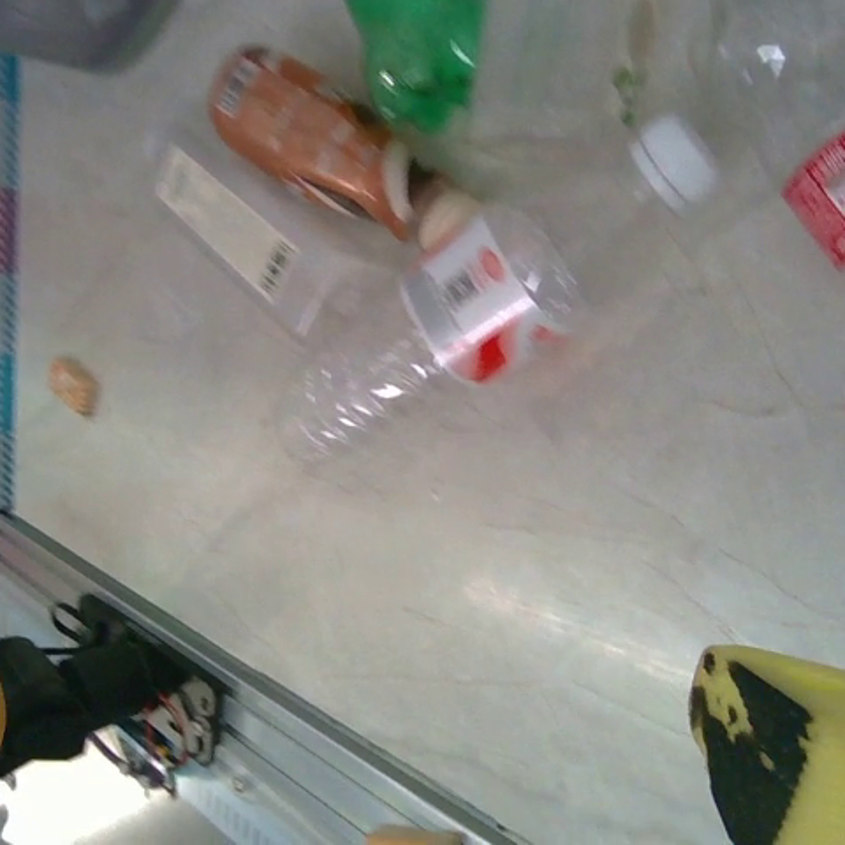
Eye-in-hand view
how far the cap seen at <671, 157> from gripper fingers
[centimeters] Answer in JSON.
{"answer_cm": 23}
